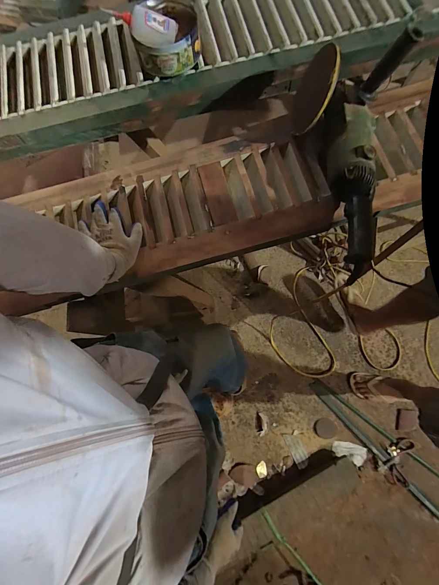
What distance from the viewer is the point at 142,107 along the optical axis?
2.127 ft

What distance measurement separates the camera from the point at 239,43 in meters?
0.69

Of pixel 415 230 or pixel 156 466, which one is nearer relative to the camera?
pixel 156 466

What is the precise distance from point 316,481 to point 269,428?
24.3cm

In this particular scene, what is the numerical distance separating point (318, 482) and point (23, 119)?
1.45 meters

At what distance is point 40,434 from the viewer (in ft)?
0.48

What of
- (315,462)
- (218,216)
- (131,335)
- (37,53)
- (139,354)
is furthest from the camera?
(315,462)

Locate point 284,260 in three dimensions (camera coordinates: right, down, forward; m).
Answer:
(0.316, -0.159, 1.355)

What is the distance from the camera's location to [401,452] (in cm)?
112.2

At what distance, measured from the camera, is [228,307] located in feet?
4.27

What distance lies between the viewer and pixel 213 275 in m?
1.35

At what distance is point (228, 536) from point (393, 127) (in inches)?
35.45

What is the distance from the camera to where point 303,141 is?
0.63 m

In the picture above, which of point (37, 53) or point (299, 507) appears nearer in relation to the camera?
point (37, 53)

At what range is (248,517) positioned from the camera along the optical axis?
1032mm

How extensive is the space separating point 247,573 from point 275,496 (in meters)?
0.30

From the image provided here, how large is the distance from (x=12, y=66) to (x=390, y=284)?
1.56 m

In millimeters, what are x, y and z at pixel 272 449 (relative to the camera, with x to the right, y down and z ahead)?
(222, 656, 1155)

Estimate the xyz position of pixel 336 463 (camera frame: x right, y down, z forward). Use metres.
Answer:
(0.449, 0.660, 1.068)

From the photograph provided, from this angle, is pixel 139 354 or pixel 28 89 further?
pixel 28 89

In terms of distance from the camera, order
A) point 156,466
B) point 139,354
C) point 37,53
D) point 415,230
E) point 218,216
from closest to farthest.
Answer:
1. point 156,466
2. point 139,354
3. point 218,216
4. point 37,53
5. point 415,230

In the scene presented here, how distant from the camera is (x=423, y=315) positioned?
867mm

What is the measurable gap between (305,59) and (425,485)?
1.51m
